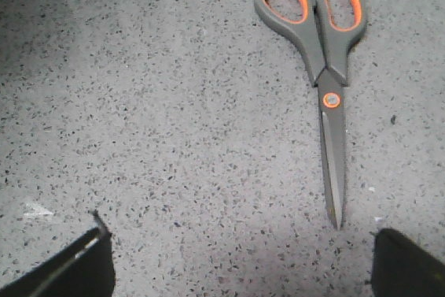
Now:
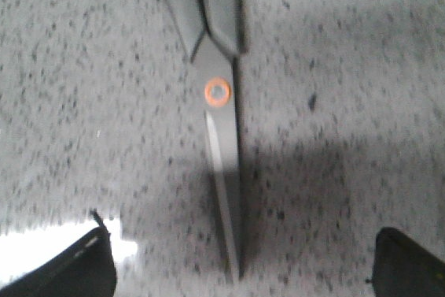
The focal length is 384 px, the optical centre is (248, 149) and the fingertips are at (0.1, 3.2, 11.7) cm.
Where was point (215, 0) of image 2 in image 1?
[333, 52]
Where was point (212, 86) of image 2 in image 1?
[328, 96]
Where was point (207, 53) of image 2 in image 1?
[326, 79]
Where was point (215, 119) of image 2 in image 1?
[327, 115]
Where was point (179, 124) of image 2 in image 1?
[300, 121]
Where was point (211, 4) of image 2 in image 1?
[330, 54]
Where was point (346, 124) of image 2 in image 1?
[417, 135]
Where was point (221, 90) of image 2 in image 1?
[334, 99]
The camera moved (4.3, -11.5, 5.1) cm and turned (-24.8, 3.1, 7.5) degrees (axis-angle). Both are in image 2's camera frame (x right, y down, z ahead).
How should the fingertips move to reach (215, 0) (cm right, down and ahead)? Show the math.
In image 1: (333, 52)
Lens distortion: small
With the camera's turn undone = (333, 52) rotated by (24.8, -3.1, -7.5) degrees = (300, -172)
Shift in y = -172 − 0 = -172 px
Pixels from centre = -172 − 149 = -321 px
Depth = (focal length × move down − pixels from centre × move ahead) / shift = (384 × (-11.5) − (-321) × 5.1) / (-172) = (-4416 − (-1637.1)) / (-172) = -2778.9 / (-172) = 16.2 cm
Right of the camera = (x − centre x) × depth / focal length = (215 − 248) × 16.2 / 384 = -1.4 cm
Down from the camera = (y − centre y) × depth / focal length = (0 − 149) × 16.2 / 384 = -6.3 cm
Offset = (right, down, depth) − fingertips = (-1.4, -6.3, 16.2) − (0.1, 3.2, 11.7) = (-1.5, -9.5, 4.5) cm
Between the fingers? no
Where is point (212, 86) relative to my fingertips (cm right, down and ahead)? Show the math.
In image 1: (328, 96)
Lens distortion: small
With the camera's turn undone = (328, 96) rotated by (24.8, -3.1, -7.5) degrees = (298, -106)
Shift in y = -106 − 86 = -192 px
Pixels from centre = -106 − 149 = -255 px
Depth = (focal length × move down − pixels from centre × move ahead) / shift = (384 × (-11.5) − (-255) × 5.1) / (-192) = (-4416 − (-1300.5)) / (-192) = -3115.5 / (-192) = 16.2 cm
Right of the camera = (x − centre x) × depth / focal length = (212 − 248) × 16.2 / 384 = -1.5 cm
Down from the camera = (y − centre y) × depth / focal length = (86 − 149) × 16.2 / 384 = -2.7 cm
Offset = (right, down, depth) − fingertips = (-1.5, -2.7, 16.2) − (0.1, 3.2, 11.7) = (-1.6, -5.9, 4.5) cm
Between the fingers? no
